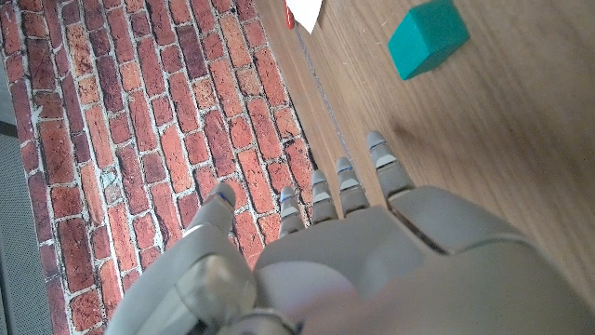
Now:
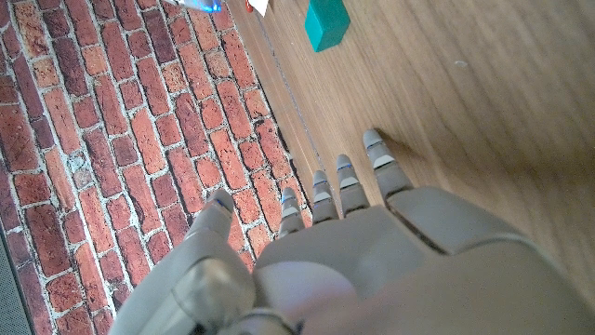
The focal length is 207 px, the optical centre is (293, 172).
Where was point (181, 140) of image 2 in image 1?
[209, 158]
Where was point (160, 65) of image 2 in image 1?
[191, 81]
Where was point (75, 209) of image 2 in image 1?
[103, 225]
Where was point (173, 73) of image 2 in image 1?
[203, 89]
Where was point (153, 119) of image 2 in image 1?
[182, 136]
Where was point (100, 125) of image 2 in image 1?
[132, 141]
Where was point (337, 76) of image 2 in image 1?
[421, 110]
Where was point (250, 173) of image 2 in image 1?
[278, 196]
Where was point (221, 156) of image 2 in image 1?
[249, 177]
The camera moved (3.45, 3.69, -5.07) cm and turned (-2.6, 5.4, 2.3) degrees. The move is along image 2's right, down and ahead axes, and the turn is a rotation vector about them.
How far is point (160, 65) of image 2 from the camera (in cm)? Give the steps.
Same point in image 1: (191, 81)
Lens distortion: small, but non-square pixels can throw off triangulation
Depth ≈ 65.0 cm
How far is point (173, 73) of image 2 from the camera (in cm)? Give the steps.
Same point in image 1: (203, 89)
Lens distortion: small, but non-square pixels can throw off triangulation
Depth ≈ 65.2 cm
